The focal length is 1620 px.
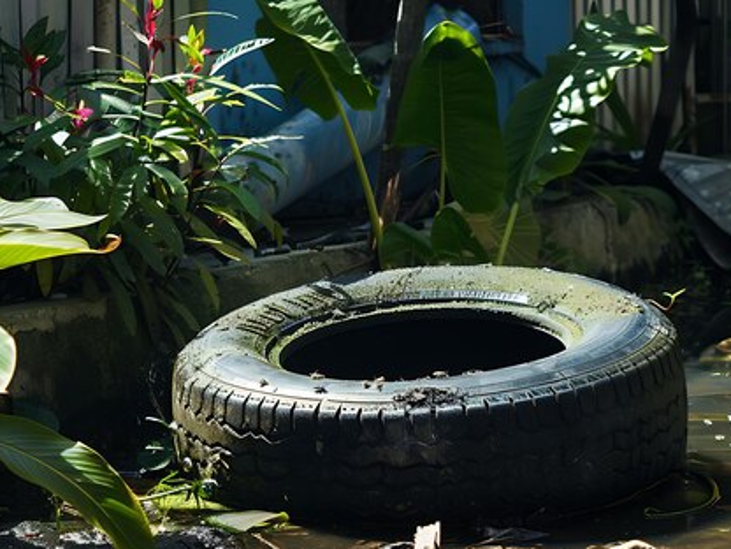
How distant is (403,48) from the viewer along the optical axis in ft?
23.5

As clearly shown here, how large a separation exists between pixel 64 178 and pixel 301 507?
5.00 ft

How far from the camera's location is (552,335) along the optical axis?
17.2 feet

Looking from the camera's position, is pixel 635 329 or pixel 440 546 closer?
pixel 440 546

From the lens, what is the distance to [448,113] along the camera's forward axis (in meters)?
6.53

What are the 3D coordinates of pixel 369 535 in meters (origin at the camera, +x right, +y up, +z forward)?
(0.01, -0.72, 4.43)

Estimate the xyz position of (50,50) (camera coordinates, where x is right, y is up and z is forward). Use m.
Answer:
(-1.13, 0.80, 5.80)

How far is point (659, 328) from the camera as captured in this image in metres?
5.05

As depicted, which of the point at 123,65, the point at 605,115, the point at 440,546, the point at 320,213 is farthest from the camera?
the point at 605,115

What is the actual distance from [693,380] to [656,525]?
7.02ft

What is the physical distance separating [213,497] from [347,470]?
1.65 feet

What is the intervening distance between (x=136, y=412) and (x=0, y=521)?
3.91ft

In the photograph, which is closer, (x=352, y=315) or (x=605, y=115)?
(x=352, y=315)

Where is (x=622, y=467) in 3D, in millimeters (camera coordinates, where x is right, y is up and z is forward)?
(738, -551, 4626)

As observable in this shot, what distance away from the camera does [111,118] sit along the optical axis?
568cm

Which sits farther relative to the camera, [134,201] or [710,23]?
[710,23]

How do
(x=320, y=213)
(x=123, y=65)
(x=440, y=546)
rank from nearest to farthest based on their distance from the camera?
1. (x=440, y=546)
2. (x=123, y=65)
3. (x=320, y=213)

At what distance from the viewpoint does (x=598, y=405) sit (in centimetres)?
456

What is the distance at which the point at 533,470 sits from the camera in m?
4.46

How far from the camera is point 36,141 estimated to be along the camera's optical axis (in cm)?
534

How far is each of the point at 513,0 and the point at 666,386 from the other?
4980 millimetres

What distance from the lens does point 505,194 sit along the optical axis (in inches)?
262

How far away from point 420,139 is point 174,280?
4.24 ft
